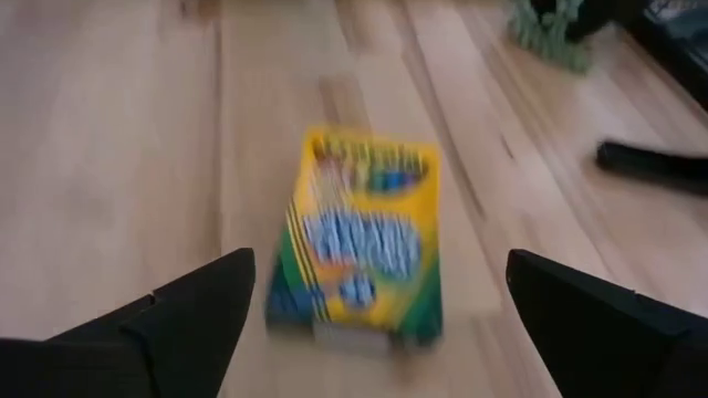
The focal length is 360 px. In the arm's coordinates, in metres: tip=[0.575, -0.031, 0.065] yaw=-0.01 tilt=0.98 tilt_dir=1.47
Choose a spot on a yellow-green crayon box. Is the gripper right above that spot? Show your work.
Yellow-green crayon box: pixel (355, 285)
Going straight down, the gripper lands at: (363, 309)
Gap right in the picture ≈ -0.003 m
Gap up in the picture ≈ 0.010 m
Picture right, in the arm's axes = (cos(yaw), sin(yaw)) = (cos(-0.01), sin(-0.01)) = (1.000, -0.010)
Picture up, in the arm's axes = (-sin(yaw), cos(yaw)) = (0.010, 1.000)
Move = gap right · picture right + gap up · picture up = -0.003 · (1.000, -0.010) + 0.010 · (0.010, 1.000) = (-0.003, 0.010) m
New position = tip + move = (0.575, -0.031) + (-0.003, 0.010) = (0.572, -0.021) m
Length of the move = √((-0.003)² + 0.010²) = 0.010 m
Lined up (within 0.02 m)? 0.010 < 0.02, so yes
